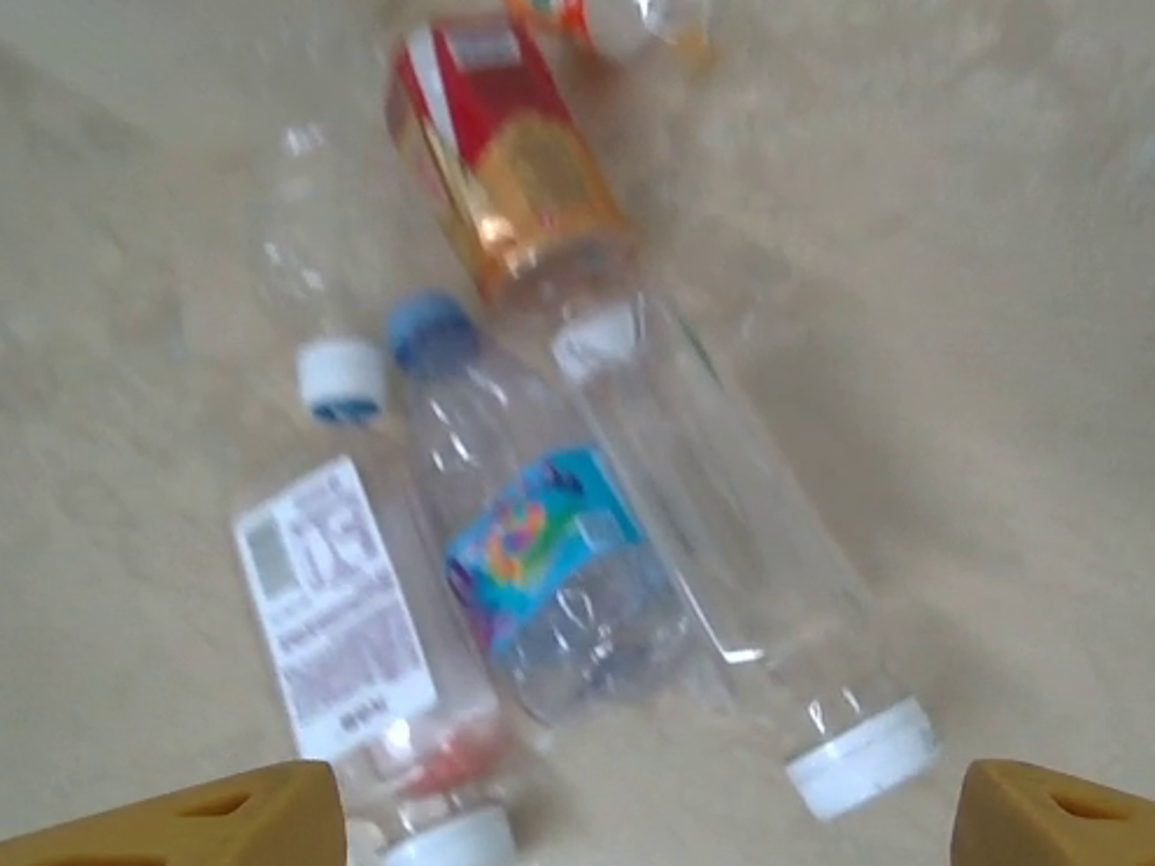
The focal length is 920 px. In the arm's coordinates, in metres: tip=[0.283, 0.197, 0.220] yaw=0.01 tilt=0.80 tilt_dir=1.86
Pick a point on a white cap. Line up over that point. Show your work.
White cap: at (888, 750)
Where the gripper would land: (820, 771)
Offset right in the picture ≈ 0.017 m
Offset up in the picture ≈ 0.005 m
Picture right, in the arm's axes = (cos(yaw), sin(yaw)) = (cos(0.01), sin(0.01)) = (1.000, 0.010)
Picture up, in the arm's axes = (-sin(yaw), cos(yaw)) = (-0.010, 1.000)
Move = offset right × picture right + offset up × picture up = 0.017 × (1.000, 0.010) + 0.005 × (-0.010, 1.000) = (0.017, 0.005) m
Goal = tip + move = (0.283, 0.197) + (0.017, 0.005) = (0.300, 0.202) m
Distance to move = √(0.017² + 0.005²) = 0.018 m
Lined up before the move (within 0.02 m)? 0.018 < 0.02, so yes
